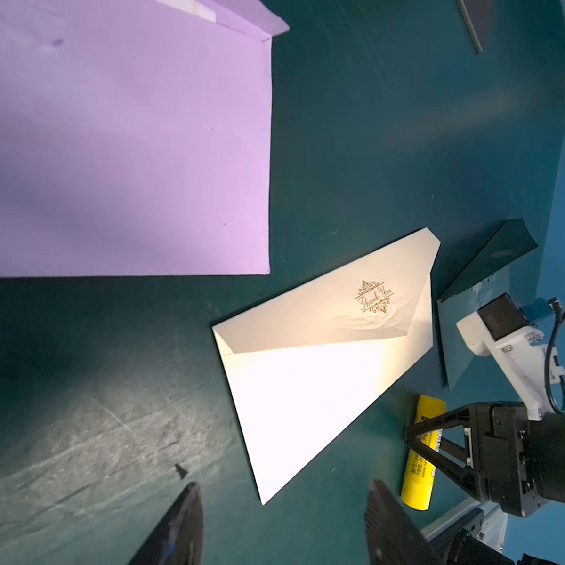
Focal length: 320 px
> Cropping steadily from the left border, which object starts losing pixels first: the purple envelope seen at (53, 134) or the yellow glue stick seen at (430, 407)? Return JSON.
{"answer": "the purple envelope"}
> If each half of the frame held a separate inventory, which half's inventory, right or left, would contain the purple envelope seen at (53, 134)? Return JSON.
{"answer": "left"}
> If they were exactly equal in size, which would fill more of the frame: the yellow glue stick seen at (430, 407) or the purple envelope seen at (53, 134)? Return JSON.
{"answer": "the purple envelope"}
> In a Cartesian frame with y pointing up over the image, would subtracting the y of the purple envelope seen at (53, 134) from the y of the yellow glue stick seen at (430, 407) give a negative or positive number? Return JSON.
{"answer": "negative"}
> If the robot collected items in top-down order as shown in the photo, which of the purple envelope seen at (53, 134) or the yellow glue stick seen at (430, 407) would be collected earlier? Return JSON.
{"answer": "the purple envelope"}
> Which way should I slide the crop box to centre the yellow glue stick seen at (430, 407), right or left? Return JSON.
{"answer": "right"}
